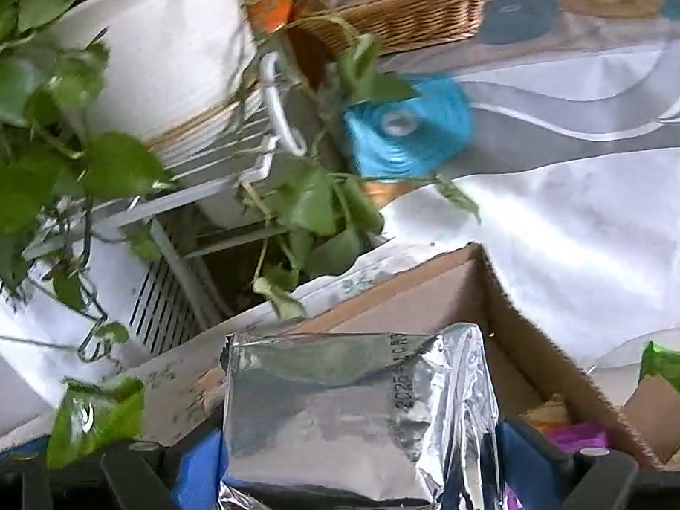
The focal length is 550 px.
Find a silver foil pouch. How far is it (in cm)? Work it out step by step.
Position in the image: (349, 437)
Edges: (222, 435), (497, 443)
Size in pixels = √((497 - 222)² + (443 - 435)²) = 275 px
Physical size ≈ 6.2 cm
Depth = focal length × physical size / size in pixels = 550 × 6.2 / 275 = 12.4 cm
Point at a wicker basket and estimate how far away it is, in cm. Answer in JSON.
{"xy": [444, 11], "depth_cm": 43.4}
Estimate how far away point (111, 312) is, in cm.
60.0
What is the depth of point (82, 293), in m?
0.554
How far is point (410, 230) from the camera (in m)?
0.502
